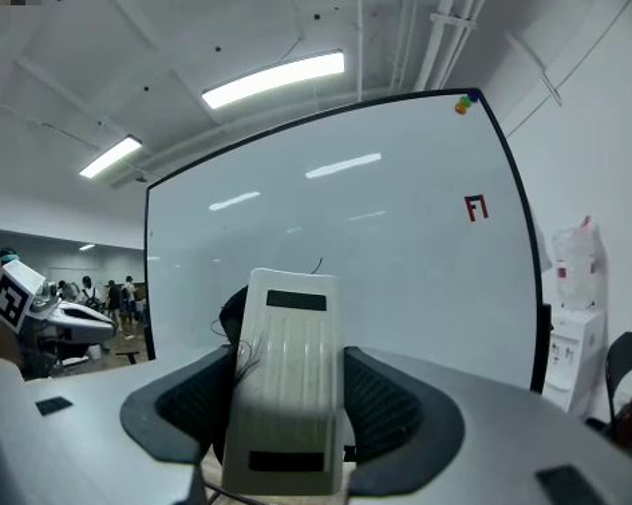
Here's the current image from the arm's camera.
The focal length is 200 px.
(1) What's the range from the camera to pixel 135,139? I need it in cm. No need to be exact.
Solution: The camera is 153 cm from pixel 135,139.
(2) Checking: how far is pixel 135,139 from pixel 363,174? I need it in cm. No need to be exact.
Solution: Just about 254 cm.
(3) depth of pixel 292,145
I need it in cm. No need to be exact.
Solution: Approximately 52 cm.
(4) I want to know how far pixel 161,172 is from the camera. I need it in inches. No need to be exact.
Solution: Estimated at 121 in.
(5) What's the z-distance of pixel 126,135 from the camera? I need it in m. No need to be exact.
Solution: Estimated at 1.44 m.
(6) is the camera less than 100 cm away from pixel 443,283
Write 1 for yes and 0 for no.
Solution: 1
